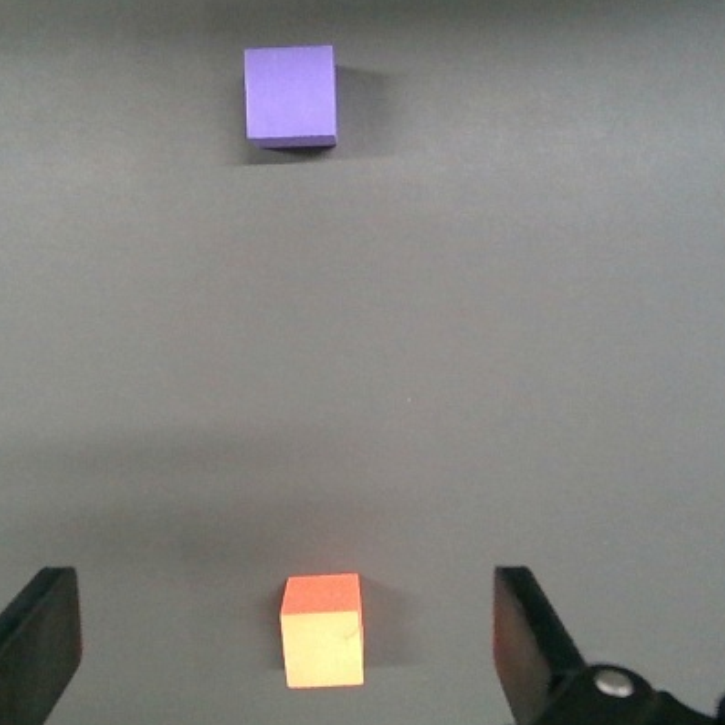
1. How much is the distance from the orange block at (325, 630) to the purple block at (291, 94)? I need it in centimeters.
40.3 centimeters
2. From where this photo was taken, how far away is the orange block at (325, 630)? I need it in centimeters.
55.1 centimeters
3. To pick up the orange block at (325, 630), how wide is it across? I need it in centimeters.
6.4 centimeters
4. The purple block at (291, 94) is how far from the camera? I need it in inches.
19.2 inches
